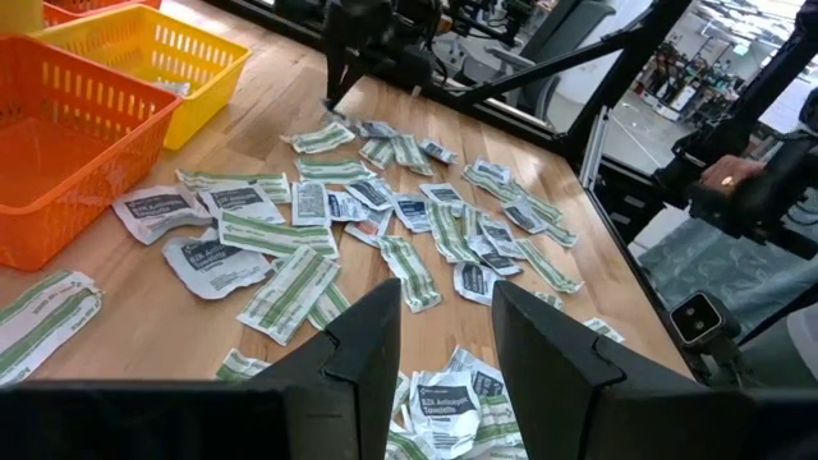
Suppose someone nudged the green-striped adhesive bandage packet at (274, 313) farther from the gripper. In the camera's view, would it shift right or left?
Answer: left
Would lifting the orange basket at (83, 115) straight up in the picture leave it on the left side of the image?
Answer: yes
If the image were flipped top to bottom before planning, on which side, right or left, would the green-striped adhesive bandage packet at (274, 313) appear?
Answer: left
